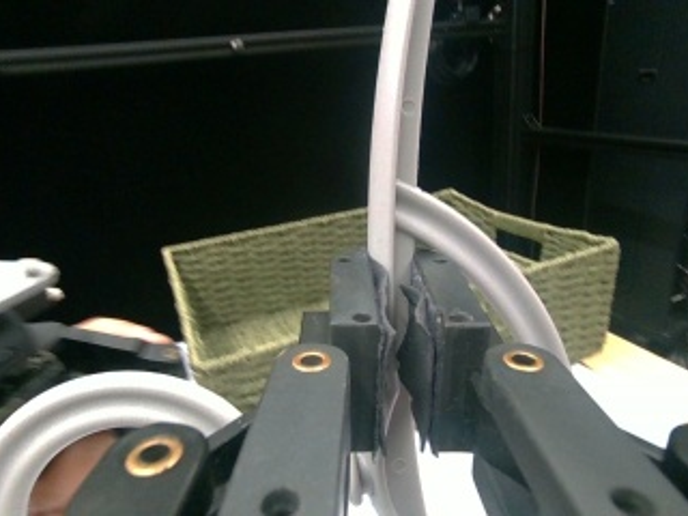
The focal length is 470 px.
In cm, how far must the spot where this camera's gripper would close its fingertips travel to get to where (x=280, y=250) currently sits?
48.5

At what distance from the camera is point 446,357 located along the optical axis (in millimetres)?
76

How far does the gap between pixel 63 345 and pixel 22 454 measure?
0.161 ft

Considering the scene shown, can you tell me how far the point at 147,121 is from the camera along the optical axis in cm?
88.6

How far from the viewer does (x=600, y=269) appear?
45.7 cm

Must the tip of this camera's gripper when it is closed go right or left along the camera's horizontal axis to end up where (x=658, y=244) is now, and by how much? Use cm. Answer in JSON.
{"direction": "right", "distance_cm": 105.5}

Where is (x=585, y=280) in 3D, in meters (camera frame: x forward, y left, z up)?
(0.452, -0.236, -0.022)

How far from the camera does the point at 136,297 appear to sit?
961 mm

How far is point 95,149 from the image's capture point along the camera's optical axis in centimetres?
86.0

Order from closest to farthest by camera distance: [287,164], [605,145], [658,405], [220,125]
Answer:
[658,405], [220,125], [287,164], [605,145]

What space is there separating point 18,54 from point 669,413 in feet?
3.314

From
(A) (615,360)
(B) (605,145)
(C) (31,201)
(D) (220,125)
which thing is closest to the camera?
(A) (615,360)

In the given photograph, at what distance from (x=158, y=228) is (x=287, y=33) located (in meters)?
0.479

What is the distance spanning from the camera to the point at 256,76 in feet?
3.128

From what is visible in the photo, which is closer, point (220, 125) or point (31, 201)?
point (31, 201)

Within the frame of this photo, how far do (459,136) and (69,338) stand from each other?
3.990 feet

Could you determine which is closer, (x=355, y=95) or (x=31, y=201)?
(x=31, y=201)

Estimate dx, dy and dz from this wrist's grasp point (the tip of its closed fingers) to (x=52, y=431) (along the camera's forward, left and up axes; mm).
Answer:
(48, 110, -53)

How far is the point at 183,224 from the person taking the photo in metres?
0.966

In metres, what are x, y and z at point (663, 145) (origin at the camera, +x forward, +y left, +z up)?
(1.199, -0.830, 0.294)

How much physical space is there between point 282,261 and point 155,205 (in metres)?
0.462

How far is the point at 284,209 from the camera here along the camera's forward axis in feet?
3.480

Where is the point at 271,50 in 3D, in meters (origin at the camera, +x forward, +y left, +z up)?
(0.947, 0.146, 0.422)

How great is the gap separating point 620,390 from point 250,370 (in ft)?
1.087

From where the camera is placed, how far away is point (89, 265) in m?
0.906

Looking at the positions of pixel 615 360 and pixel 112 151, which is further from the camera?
pixel 112 151

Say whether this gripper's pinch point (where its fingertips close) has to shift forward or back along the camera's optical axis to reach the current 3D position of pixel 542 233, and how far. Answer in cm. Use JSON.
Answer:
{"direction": "forward", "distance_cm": 40.1}
